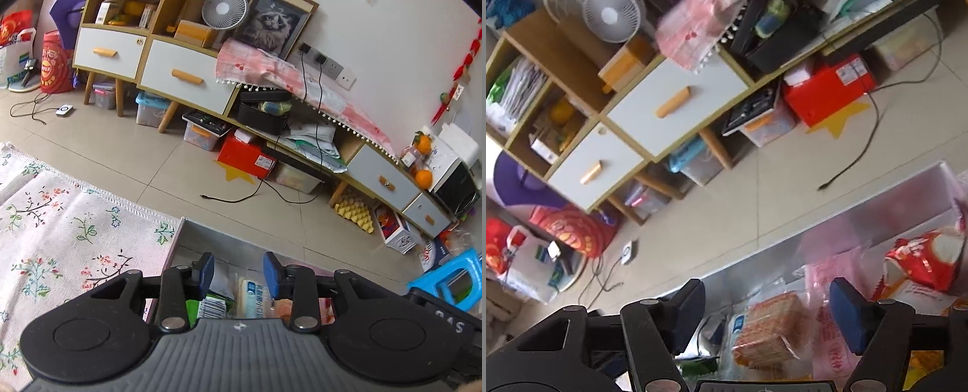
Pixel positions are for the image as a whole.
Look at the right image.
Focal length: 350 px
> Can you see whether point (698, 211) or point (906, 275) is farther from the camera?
My answer is point (698, 211).
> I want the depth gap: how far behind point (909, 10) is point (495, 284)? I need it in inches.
Around 48.5 inches deeper.
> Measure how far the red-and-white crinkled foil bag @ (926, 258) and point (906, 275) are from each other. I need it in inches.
approx 0.9 inches
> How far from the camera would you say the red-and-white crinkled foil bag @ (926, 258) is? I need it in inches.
It's about 5.6 inches away.
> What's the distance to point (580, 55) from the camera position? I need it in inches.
The depth is 36.1 inches.
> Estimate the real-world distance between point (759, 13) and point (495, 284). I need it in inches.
Roughly 87.2 inches in a straight line.
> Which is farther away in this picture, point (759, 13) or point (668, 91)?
I think point (668, 91).
